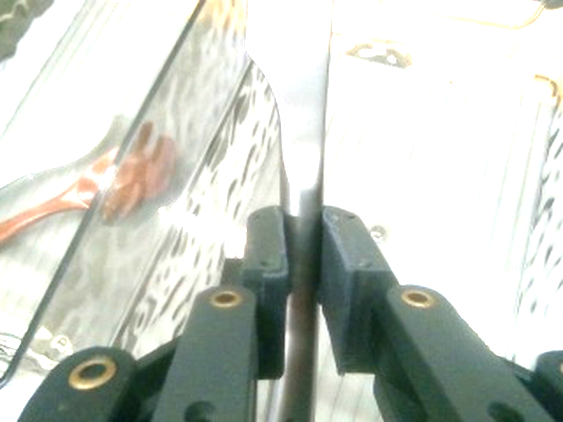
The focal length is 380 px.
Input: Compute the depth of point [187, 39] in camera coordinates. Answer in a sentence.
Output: From the viewpoint of this photo, point [187, 39] is 17.7 cm away.
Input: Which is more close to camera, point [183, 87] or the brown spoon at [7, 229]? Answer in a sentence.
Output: Between point [183, 87] and the brown spoon at [7, 229], the one closer to the camera is point [183, 87].
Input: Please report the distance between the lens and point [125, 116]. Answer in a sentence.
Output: From the lens, point [125, 116] is about 25.1 cm away.
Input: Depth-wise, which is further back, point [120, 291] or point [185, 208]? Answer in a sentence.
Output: Between point [120, 291] and point [185, 208], the more distant from the lens is point [120, 291].
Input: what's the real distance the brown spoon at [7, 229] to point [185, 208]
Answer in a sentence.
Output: The 3D distance between the brown spoon at [7, 229] and point [185, 208] comes to 14.7 cm.
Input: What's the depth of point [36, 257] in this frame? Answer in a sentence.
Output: The photo places point [36, 257] at a depth of 22.4 cm.
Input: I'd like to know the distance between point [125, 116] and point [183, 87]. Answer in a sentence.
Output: The actual distance between point [125, 116] and point [183, 87] is close to 8.6 cm.
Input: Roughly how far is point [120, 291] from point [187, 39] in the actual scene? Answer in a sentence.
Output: The distance separating point [120, 291] and point [187, 39] is roughly 12.5 cm.
